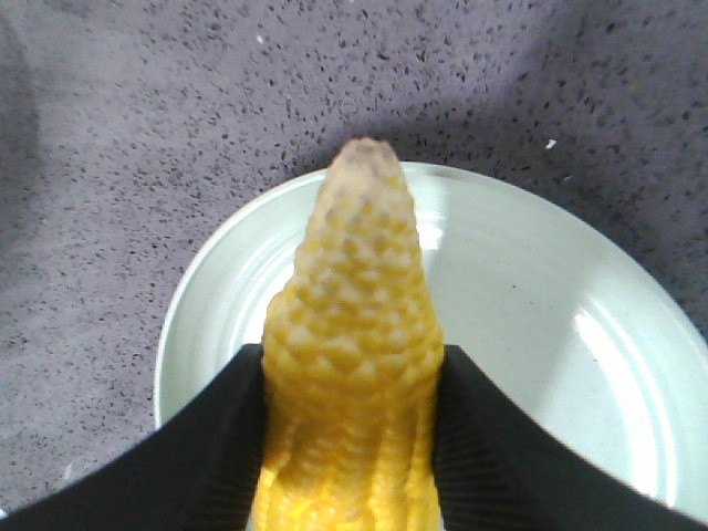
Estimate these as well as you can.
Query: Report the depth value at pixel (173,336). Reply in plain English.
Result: From where the picture was taken, pixel (173,336) is about 8.2 inches away.
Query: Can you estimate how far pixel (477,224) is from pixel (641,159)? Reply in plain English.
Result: Straight-line distance, pixel (641,159) to pixel (477,224): 1.9 inches.
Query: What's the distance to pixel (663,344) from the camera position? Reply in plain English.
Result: From where the picture was taken, pixel (663,344) is about 5.9 inches away.
